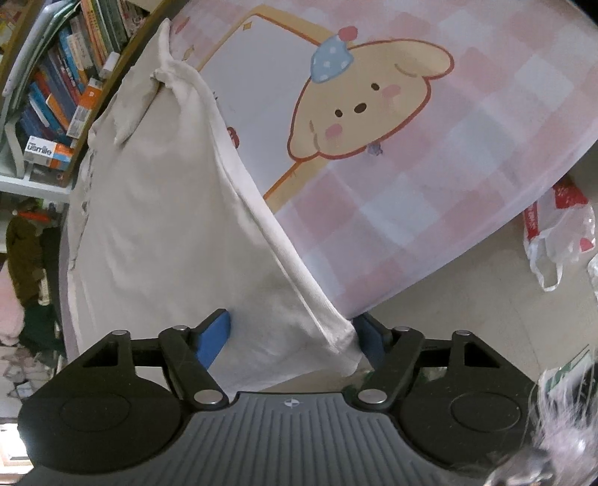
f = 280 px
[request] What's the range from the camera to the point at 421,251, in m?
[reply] About 0.100 metres
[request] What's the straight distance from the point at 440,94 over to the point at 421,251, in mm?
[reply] About 72 millimetres
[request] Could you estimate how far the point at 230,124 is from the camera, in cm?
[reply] About 17.9 centimetres
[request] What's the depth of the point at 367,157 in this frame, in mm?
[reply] About 117 millimetres
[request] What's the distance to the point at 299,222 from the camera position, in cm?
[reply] About 13.5 centimetres
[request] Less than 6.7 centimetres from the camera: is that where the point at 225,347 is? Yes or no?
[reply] No
